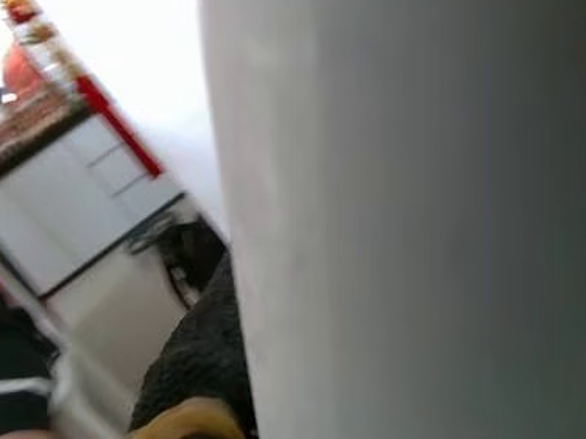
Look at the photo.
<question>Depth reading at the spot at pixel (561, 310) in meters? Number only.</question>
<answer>0.053</answer>
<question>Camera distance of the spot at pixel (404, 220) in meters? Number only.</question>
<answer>0.053</answer>
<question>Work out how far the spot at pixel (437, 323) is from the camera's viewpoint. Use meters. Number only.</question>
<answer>0.056</answer>
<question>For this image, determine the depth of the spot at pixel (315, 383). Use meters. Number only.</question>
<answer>0.064</answer>
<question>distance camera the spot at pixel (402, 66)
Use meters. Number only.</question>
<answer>0.049</answer>
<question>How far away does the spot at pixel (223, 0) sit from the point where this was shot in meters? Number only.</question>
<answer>0.057</answer>
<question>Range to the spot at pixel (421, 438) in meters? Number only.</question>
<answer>0.062</answer>
